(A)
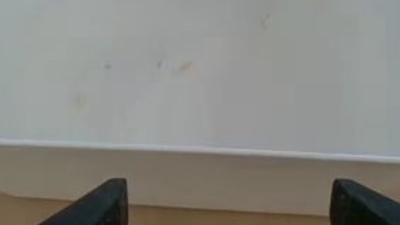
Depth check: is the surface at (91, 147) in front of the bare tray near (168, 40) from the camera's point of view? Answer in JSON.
{"result": true}
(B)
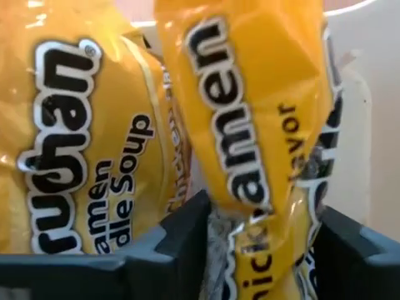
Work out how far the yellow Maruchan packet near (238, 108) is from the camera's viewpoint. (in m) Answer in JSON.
{"result_m": 0.06}
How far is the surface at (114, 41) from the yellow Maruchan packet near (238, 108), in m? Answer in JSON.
{"result_m": 0.05}
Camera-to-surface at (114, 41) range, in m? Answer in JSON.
{"result_m": 0.08}
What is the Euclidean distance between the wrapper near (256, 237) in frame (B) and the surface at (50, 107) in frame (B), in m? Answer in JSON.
{"result_m": 0.06}
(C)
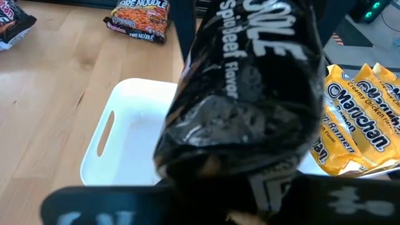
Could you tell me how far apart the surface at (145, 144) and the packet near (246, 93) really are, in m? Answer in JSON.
{"result_m": 0.25}
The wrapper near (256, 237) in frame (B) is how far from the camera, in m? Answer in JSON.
{"result_m": 0.06}
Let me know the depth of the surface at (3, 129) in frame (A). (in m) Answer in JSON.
{"result_m": 0.21}
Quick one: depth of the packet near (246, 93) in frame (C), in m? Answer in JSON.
{"result_m": 0.06}
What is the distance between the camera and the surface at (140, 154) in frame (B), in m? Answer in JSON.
{"result_m": 0.09}
